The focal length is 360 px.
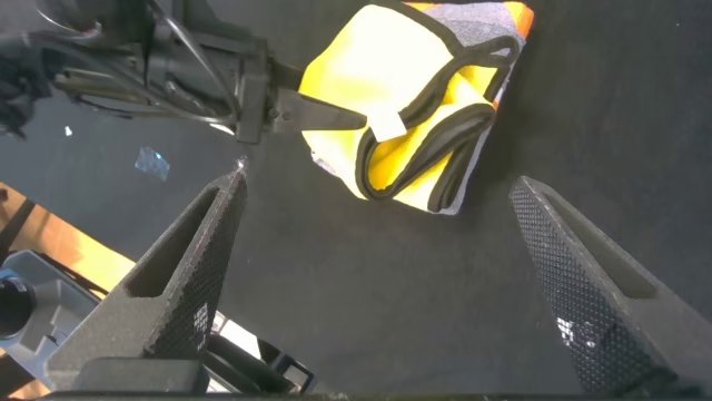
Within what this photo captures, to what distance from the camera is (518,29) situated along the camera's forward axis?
0.323 metres

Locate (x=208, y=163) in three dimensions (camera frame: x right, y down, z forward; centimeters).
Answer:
(-19.3, -5.5, 48.0)

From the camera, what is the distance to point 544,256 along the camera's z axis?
0.106 m

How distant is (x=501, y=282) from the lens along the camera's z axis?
36.7cm

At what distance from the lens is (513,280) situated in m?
0.363

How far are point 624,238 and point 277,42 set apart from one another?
431 millimetres

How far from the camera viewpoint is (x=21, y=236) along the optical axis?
157.8 cm

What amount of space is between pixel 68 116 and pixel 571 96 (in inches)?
27.59

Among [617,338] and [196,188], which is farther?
[196,188]

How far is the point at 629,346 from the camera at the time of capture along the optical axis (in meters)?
0.072

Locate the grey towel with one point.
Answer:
(473, 13)

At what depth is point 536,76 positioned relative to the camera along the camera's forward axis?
0.353m

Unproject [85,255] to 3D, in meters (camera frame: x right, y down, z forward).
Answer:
(-1.098, 0.210, 1.464)

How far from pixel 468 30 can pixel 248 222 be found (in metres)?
0.328

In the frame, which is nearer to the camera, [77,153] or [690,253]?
[690,253]

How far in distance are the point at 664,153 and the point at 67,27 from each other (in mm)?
458

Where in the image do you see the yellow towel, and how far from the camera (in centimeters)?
(367, 77), 29.5 centimeters

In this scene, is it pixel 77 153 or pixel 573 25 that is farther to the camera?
pixel 77 153

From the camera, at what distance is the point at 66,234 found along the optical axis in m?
1.500
